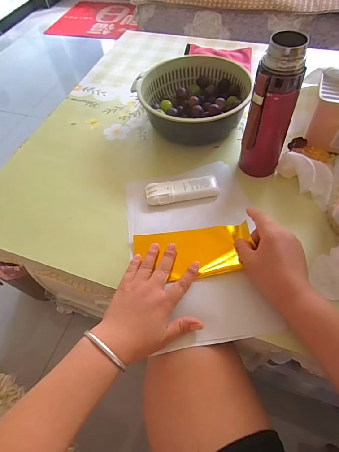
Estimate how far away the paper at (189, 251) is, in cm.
44.2
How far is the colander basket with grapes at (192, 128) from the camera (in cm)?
60.9
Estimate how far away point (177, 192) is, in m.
0.496
